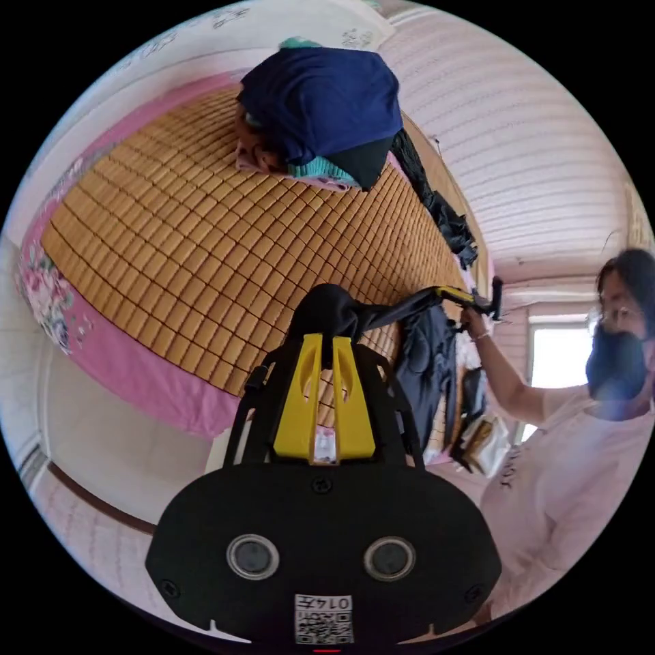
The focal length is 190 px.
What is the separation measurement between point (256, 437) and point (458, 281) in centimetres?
99.3

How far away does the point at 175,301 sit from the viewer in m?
0.210

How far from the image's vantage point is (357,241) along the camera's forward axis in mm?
398

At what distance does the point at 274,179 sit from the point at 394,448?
425 millimetres

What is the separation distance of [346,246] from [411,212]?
381 millimetres

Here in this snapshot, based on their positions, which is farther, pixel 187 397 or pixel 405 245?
pixel 405 245

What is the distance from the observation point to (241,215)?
25.8 cm

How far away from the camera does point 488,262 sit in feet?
4.385

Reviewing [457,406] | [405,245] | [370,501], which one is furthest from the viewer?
[457,406]

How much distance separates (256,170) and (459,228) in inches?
38.10

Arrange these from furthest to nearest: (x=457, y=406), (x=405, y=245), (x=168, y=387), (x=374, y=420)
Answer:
(x=457, y=406), (x=405, y=245), (x=168, y=387), (x=374, y=420)

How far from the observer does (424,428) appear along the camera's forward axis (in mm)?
571

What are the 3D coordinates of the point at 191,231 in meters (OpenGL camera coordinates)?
(-0.206, 0.152, -0.216)

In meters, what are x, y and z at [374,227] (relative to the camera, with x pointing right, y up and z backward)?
(0.112, 0.268, -0.433)

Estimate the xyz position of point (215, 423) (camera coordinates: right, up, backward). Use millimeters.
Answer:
(-172, -134, -241)

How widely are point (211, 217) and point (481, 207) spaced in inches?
89.16

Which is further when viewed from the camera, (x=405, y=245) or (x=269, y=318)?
(x=405, y=245)

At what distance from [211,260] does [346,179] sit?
279 millimetres

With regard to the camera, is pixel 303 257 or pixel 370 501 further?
pixel 303 257

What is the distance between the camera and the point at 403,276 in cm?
49.2

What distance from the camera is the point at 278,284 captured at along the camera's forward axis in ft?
0.974

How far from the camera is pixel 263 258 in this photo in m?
0.282

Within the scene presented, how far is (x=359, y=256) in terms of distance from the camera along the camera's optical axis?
0.400m
